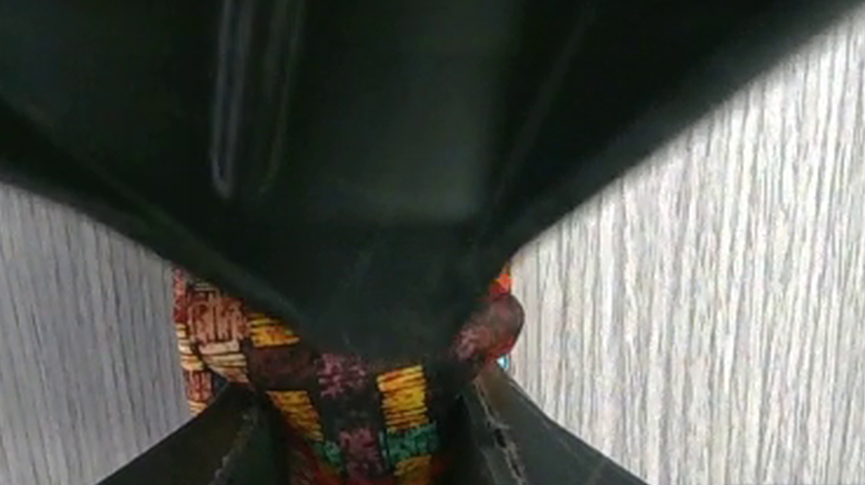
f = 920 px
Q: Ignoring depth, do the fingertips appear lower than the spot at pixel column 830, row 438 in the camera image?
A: no
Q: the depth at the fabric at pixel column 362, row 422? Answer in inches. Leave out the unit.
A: 4.4
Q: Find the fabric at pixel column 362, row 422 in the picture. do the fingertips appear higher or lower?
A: higher
